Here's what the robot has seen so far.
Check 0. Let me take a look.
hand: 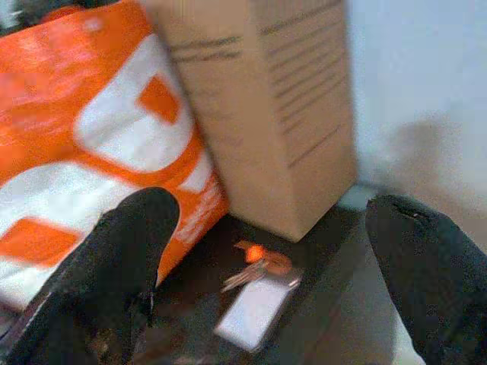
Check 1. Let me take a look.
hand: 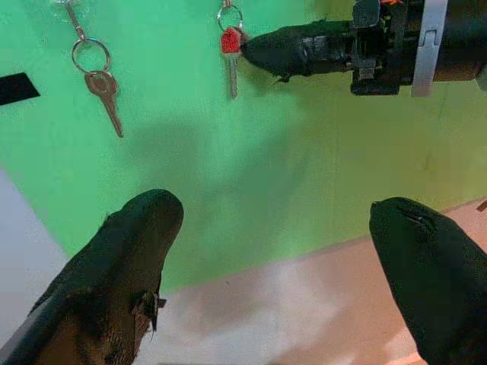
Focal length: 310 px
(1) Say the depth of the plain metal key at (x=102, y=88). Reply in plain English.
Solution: I'd estimate 8.3 in.
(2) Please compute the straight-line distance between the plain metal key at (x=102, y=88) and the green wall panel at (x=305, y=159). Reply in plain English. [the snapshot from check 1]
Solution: Around 7.0 in, point to point.
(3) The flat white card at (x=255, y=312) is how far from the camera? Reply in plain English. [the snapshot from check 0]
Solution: Close to 14.2 in.
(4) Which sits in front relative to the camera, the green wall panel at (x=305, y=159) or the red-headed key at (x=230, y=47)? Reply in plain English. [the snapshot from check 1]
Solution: The red-headed key is in front.
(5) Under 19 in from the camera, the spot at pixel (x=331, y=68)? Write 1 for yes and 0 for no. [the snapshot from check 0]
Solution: 1
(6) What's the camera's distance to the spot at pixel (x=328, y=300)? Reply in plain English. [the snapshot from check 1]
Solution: It's about 17.7 in away.
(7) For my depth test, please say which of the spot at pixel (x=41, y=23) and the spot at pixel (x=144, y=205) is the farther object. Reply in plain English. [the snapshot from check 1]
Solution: The spot at pixel (x=41, y=23) lies farther out.
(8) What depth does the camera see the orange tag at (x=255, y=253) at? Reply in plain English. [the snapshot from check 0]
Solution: The depth is 16.9 in.
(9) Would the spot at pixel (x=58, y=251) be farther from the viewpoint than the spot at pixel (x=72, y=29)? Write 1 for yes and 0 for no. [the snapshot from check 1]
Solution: 1
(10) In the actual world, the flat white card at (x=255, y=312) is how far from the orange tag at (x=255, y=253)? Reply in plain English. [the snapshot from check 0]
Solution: The distance is about 3.4 in.
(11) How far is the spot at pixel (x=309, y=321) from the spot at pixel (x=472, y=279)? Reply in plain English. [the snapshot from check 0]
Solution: It comes to 12.3 in.
